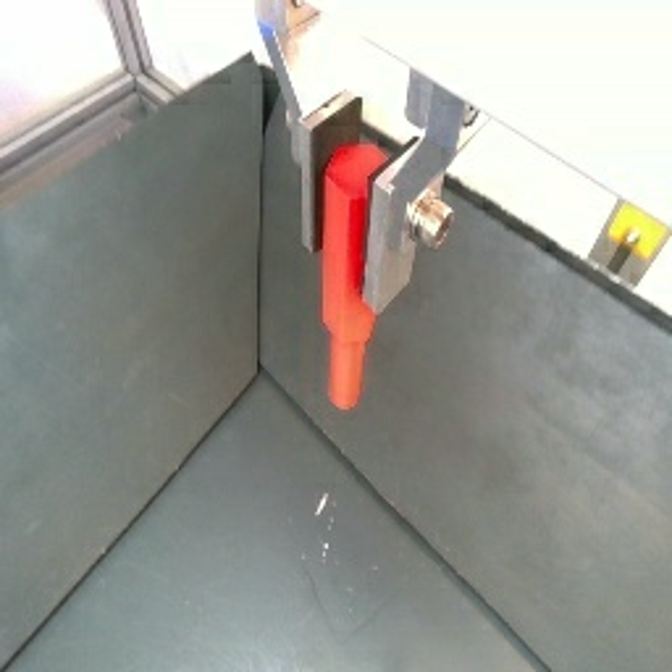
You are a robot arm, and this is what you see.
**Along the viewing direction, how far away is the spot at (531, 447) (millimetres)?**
310 millimetres or so.

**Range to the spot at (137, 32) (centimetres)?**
70.8 centimetres or so.

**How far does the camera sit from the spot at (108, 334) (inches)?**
The spot at (108, 334) sits about 13.5 inches away.

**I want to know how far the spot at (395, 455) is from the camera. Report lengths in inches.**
14.2 inches, roughly.

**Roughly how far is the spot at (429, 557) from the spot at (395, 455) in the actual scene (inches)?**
They're about 2.8 inches apart.

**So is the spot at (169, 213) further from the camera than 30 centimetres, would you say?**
Yes.

